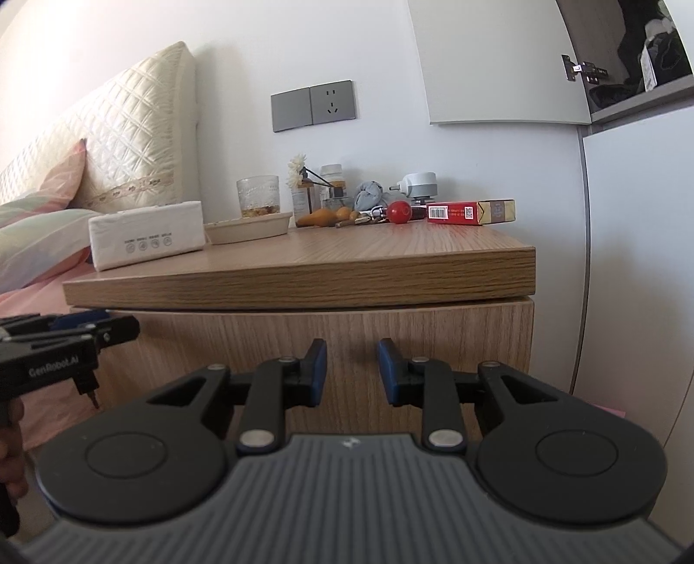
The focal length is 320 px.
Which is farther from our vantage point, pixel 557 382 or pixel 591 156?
pixel 557 382

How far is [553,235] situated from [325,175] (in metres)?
0.47

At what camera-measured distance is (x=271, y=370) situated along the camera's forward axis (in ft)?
0.31

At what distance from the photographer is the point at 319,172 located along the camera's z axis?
62.5 centimetres

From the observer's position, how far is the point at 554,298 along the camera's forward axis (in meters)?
0.60

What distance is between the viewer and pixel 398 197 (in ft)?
1.79

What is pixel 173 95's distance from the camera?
1.780ft

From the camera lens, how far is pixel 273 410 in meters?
0.07

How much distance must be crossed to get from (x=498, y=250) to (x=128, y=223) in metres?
0.34

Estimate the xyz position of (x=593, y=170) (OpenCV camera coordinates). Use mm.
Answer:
(479, -195, 489)

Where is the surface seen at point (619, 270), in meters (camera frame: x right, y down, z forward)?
(0.485, 0.003, 0.438)

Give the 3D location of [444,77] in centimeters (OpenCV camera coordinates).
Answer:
(17.6, -36.8, 52.3)

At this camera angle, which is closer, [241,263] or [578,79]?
[241,263]

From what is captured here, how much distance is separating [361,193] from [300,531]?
531 millimetres

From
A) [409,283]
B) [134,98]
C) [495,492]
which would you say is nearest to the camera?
[495,492]

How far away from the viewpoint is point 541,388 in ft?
0.23

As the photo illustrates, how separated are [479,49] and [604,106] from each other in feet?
0.90

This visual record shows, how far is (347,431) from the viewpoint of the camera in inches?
6.88

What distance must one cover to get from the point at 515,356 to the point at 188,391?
154 millimetres

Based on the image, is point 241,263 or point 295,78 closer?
point 241,263

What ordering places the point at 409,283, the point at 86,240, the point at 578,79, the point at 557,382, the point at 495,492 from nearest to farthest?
the point at 495,492 → the point at 409,283 → the point at 86,240 → the point at 578,79 → the point at 557,382

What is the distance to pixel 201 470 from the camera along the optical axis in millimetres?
41

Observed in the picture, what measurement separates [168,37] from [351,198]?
717 millimetres
